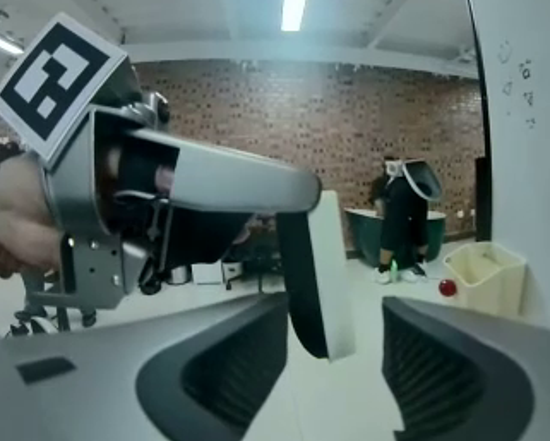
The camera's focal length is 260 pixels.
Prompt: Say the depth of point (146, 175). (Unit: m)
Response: 0.13 meters

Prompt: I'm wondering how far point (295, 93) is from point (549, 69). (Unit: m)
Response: 2.98 meters

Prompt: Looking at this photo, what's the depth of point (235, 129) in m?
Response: 2.91 meters

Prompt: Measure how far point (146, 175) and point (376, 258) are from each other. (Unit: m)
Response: 2.89 meters

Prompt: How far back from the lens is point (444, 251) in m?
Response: 2.95 meters

